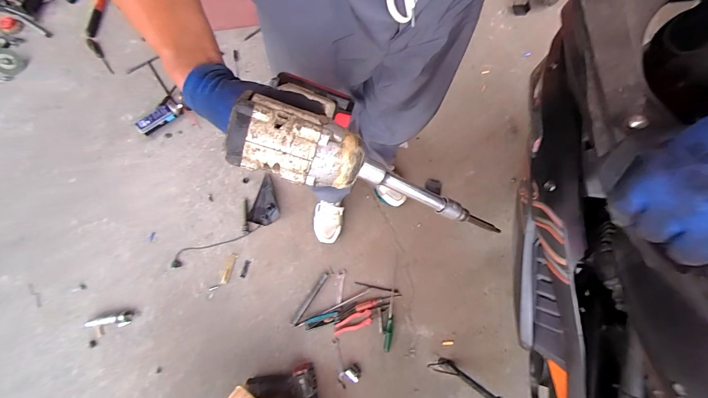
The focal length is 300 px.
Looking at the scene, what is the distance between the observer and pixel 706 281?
0.655 feet

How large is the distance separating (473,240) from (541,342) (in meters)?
0.57

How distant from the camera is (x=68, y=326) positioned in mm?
824

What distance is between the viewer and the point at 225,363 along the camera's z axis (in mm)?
851

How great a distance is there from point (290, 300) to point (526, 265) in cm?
70.3

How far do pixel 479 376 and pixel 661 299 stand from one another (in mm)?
753

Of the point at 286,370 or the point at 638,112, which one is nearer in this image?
the point at 638,112

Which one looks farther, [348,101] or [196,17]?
[348,101]

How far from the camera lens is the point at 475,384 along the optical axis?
76.9 centimetres

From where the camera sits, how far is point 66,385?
0.82 metres

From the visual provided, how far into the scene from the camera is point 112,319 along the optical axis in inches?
33.35

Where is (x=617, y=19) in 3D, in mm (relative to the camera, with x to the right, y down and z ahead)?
(309, -211, 352)

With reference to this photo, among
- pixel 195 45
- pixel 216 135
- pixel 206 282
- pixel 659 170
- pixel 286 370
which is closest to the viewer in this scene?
pixel 659 170

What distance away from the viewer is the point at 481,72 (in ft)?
3.98

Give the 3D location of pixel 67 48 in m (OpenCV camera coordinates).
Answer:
(-1.044, -0.547, 1.092)

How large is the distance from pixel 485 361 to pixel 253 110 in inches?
37.14

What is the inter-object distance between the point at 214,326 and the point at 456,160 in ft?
3.15

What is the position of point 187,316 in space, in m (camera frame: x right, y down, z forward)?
(-0.492, 0.348, 0.885)

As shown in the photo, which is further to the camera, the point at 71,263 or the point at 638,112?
the point at 71,263

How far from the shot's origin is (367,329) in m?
0.91

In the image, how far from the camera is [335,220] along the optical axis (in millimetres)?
970

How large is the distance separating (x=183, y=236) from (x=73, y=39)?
868 millimetres

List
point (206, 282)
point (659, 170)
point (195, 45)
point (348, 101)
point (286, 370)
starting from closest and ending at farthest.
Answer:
point (659, 170), point (195, 45), point (348, 101), point (286, 370), point (206, 282)
